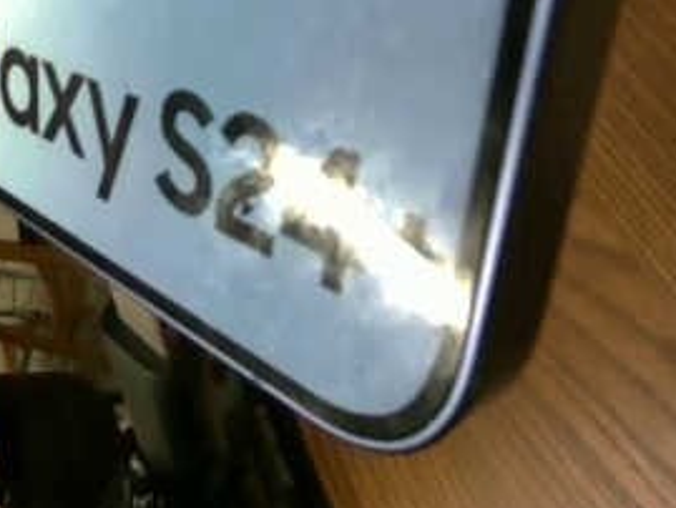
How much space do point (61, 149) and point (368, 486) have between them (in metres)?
0.35

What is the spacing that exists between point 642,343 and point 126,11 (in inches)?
10.41

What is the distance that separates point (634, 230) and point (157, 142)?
10.29 inches

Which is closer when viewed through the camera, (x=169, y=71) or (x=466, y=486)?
(x=169, y=71)

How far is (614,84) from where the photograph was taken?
0.30m

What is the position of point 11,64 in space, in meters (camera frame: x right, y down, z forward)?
(-0.032, -0.019, 0.075)

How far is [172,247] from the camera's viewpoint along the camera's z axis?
0.212 ft

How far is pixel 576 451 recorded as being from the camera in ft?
1.03

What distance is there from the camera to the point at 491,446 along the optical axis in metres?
0.34

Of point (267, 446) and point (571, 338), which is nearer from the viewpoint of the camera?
point (571, 338)

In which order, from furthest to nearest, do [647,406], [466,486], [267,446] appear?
[267,446] > [466,486] > [647,406]

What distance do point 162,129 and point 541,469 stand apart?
0.29 m

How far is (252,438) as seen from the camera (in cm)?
42.8

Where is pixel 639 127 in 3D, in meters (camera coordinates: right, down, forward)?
(0.102, -0.044, 0.297)

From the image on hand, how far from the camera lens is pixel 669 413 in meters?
0.29

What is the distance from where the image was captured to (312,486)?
424 mm

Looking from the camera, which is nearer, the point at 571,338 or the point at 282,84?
the point at 282,84

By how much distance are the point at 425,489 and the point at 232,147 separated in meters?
0.34

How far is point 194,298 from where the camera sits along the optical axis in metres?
0.06

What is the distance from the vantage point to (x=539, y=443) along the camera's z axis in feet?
1.07

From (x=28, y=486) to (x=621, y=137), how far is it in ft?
0.87

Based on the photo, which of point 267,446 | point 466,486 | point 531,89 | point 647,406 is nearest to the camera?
point 531,89

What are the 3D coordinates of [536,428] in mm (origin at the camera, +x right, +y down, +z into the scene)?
(73, 65, 327)
